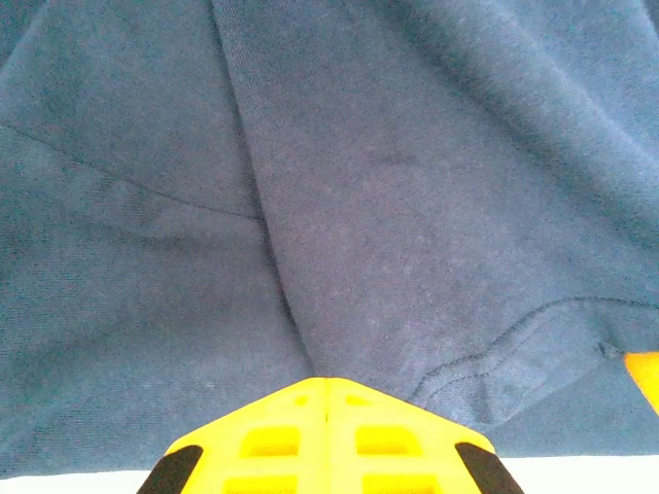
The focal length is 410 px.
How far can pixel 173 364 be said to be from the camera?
0.12 meters

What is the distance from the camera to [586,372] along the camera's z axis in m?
0.16

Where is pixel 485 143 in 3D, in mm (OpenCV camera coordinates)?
(57, -37, 141)

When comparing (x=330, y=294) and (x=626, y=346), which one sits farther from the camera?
(x=626, y=346)

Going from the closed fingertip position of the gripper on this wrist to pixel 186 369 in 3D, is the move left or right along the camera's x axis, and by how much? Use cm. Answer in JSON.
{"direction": "left", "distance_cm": 4.4}

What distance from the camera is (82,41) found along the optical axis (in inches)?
4.19

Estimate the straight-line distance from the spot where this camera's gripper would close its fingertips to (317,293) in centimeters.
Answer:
4.4

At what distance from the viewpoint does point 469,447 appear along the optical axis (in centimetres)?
6.2

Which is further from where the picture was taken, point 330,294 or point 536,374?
point 536,374

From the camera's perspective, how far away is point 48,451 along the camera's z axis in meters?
0.12

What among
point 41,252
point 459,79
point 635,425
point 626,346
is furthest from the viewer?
point 635,425

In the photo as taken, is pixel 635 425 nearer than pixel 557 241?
No

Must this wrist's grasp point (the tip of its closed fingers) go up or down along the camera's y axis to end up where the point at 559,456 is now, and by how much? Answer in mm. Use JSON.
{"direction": "down", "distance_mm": 59}

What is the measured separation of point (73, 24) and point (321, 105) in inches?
2.76

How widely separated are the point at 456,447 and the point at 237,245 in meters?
0.09

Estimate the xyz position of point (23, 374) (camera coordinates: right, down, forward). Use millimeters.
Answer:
(-85, 36, 114)

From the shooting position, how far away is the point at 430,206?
0.14 meters

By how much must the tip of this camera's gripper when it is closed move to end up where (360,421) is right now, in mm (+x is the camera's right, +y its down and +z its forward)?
(6, -5, -22)

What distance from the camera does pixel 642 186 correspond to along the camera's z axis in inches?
5.58

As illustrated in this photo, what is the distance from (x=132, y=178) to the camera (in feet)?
0.38

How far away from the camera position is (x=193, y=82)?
0.12 meters

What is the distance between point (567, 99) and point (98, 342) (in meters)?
0.17

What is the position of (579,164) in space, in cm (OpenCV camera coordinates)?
(9.0, -3.0, 14.1)

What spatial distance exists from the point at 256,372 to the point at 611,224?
141 mm

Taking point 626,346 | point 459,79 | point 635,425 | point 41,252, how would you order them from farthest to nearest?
point 635,425 → point 626,346 → point 459,79 → point 41,252

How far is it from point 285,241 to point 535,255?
95 millimetres

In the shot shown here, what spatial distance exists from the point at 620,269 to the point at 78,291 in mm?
190
